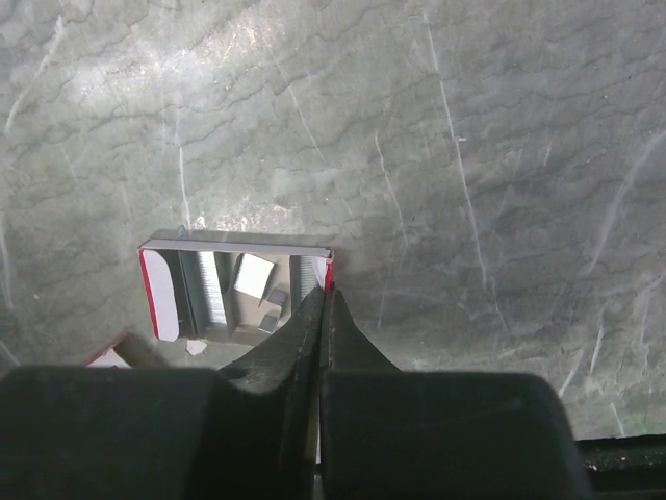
Input: In this image, which is closer: point [612, 72] or point [131, 350]?
Options: point [612, 72] | point [131, 350]
Output: point [612, 72]
Input: How much extra depth does point [195, 238] have over point [254, 50]?
Options: 2.7 centimetres | 4.7 centimetres
Output: 2.7 centimetres
Input: I'm trying to tell which is farther from the camera, point [616, 465] or point [373, 42].
Options: point [616, 465] | point [373, 42]
Output: point [616, 465]
Input: Can you tell how far point [85, 257] is from the camera?
Options: 74.3 centimetres | 15.6 centimetres | 44.2 centimetres | 26.3 centimetres
Output: 15.6 centimetres
